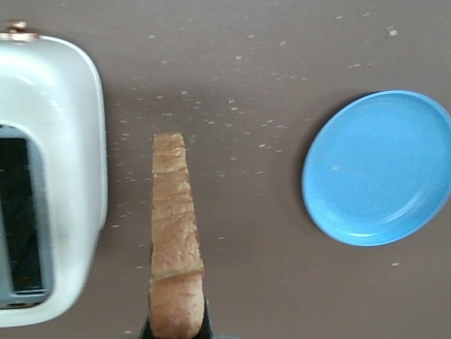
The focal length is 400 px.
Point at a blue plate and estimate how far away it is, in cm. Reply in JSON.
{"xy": [381, 168], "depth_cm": 49.5}
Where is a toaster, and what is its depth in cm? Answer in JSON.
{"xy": [13, 95], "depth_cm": 26.2}
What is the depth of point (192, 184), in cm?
47.6
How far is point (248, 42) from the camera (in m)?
0.431
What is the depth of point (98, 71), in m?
0.419
